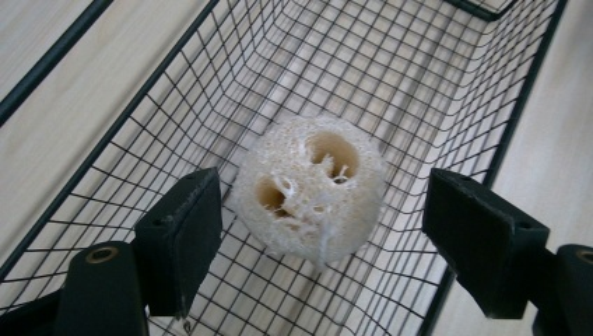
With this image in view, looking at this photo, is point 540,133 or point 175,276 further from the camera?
point 540,133

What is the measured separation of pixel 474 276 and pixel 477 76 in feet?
0.641

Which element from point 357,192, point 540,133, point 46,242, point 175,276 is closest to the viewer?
point 175,276

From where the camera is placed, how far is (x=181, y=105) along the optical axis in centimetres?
21.0

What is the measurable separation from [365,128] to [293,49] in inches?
3.14

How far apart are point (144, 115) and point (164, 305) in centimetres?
17.2

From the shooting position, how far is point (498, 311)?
0.070 meters

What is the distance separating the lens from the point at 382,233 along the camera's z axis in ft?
0.643

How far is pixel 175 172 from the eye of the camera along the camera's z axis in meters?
0.199

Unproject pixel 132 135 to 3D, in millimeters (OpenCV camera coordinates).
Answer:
(-111, -22, 204)

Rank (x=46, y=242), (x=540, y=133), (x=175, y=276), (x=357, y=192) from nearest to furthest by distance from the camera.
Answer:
(x=175, y=276)
(x=357, y=192)
(x=46, y=242)
(x=540, y=133)

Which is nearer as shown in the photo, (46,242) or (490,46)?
(46,242)

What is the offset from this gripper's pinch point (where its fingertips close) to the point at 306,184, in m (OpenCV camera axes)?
(-0.006, -0.001, 0.004)

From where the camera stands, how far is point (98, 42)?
221mm

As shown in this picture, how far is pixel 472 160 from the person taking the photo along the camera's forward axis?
209mm

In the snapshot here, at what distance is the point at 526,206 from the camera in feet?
0.667

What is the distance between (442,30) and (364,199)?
7.42 inches

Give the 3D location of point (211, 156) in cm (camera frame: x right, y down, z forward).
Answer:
(-5.7, -0.8, 20.3)

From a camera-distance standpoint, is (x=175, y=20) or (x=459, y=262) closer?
(x=459, y=262)

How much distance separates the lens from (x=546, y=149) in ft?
0.701

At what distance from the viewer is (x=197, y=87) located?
0.703 ft

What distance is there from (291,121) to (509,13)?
0.748 ft

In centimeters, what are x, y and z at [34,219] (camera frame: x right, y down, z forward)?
(-16.6, 3.2, 19.1)

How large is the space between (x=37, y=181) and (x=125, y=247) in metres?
0.186

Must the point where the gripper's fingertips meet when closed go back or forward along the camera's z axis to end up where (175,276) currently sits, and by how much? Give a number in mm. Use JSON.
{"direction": "back", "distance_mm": 47}

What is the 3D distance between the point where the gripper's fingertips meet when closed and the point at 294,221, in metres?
0.017

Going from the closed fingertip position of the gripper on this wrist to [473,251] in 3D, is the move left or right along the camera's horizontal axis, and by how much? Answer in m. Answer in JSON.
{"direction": "right", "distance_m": 0.036}
